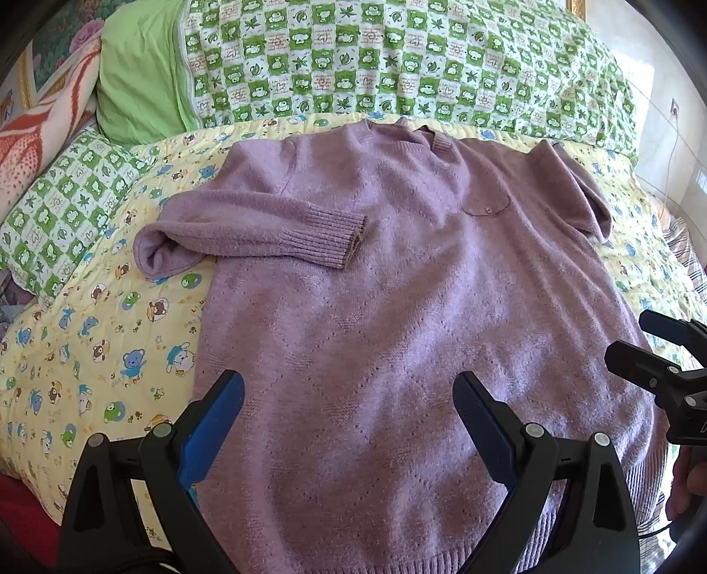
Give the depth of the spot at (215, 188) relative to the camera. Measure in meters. Estimated at 0.324 m.
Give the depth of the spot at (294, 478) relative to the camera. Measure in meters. Estimated at 0.144 m.
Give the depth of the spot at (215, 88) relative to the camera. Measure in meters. Estimated at 0.363 m.
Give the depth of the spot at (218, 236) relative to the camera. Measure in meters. Estimated at 0.240 m.
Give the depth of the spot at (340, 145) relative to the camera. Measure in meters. Estimated at 0.344 m.
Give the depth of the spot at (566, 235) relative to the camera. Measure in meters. Estimated at 0.276 m.
